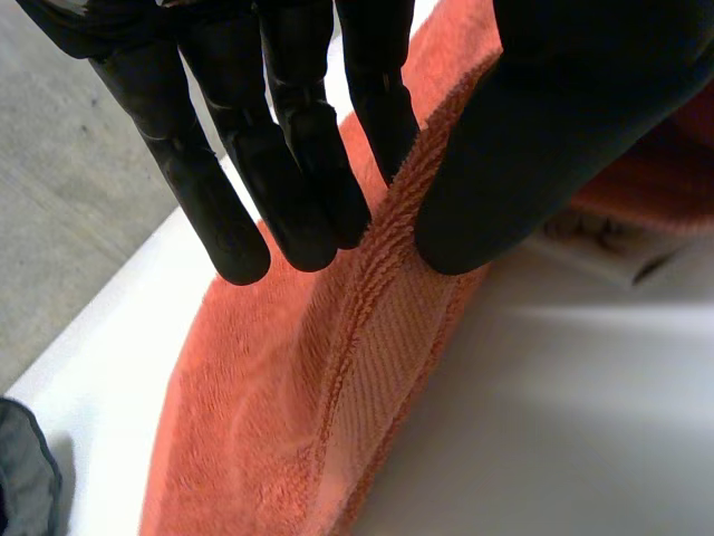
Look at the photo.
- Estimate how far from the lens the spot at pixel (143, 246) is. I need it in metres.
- Approximately 0.606 m.
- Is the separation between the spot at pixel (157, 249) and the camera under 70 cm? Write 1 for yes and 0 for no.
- 1
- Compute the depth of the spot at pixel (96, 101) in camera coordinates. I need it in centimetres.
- The spot at pixel (96, 101) sits about 58.3 cm away.
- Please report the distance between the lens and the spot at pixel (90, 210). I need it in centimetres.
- 57.9 cm from the camera.
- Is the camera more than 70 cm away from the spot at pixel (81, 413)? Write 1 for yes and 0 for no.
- 0
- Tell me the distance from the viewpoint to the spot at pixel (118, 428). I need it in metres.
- The spot at pixel (118, 428) sits about 0.250 m away.
